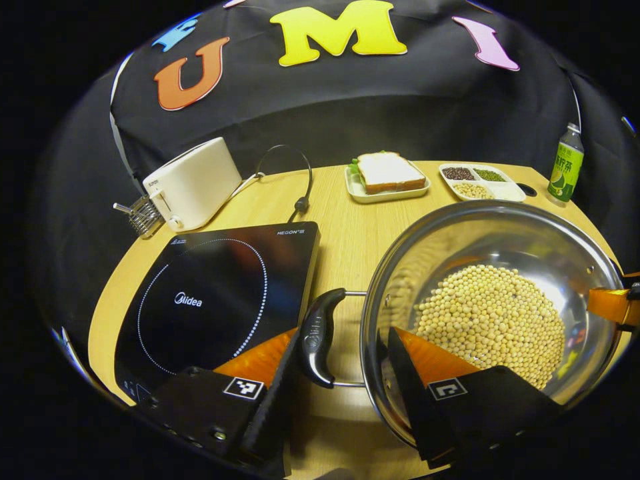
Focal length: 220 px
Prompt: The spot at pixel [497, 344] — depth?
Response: approx. 11.1 cm

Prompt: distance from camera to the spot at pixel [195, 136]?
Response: approx. 51.7 cm

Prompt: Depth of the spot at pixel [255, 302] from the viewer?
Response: approx. 17.3 cm

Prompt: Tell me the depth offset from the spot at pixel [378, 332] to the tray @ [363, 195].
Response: approx. 23.5 cm

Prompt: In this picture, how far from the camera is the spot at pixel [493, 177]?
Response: approx. 28.7 cm

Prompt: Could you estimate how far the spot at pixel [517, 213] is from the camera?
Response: approx. 14.3 cm

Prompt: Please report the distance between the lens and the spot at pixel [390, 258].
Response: approx. 14.6 cm

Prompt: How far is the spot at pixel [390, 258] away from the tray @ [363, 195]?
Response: approx. 22.6 cm

